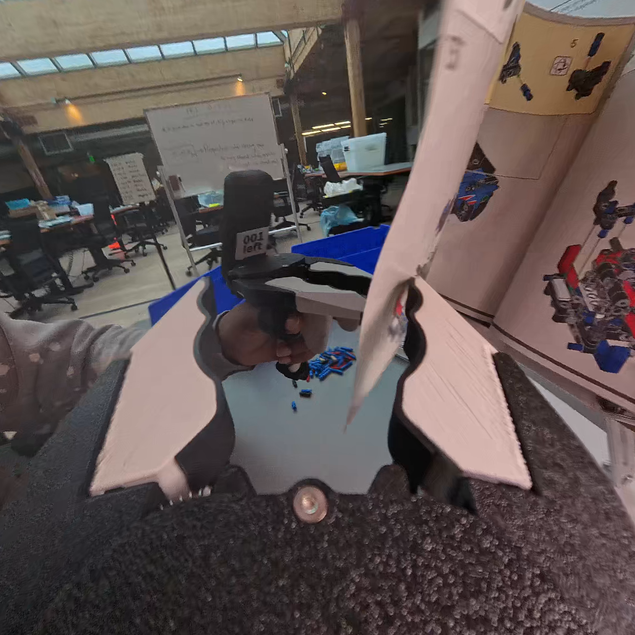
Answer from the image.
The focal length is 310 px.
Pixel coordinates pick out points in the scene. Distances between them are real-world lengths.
The distance separating point 84,267 and point 197,333 is roughly 5.60 m.
In this image, the depth of the loose page at 423,177 is roughly 0.10 m.
When point 25,440 and point 567,56 are compared by camera distance, the farther is point 25,440.
Checking point 64,35 against point 41,316, the one with less depth is point 41,316.
